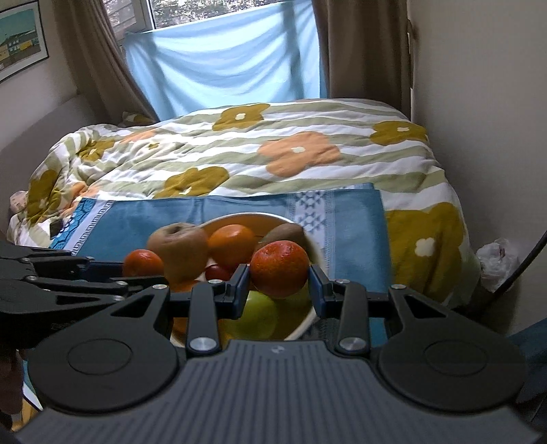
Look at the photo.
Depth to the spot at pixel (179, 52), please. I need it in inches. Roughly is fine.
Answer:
53 in
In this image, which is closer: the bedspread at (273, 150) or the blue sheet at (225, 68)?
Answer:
the bedspread
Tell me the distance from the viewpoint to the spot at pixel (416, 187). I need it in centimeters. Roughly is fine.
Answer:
63 cm
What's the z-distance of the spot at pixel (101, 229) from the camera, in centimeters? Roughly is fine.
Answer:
42 cm
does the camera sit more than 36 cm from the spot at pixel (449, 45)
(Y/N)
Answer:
Y
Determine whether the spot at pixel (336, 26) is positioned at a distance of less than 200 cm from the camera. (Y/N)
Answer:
Y
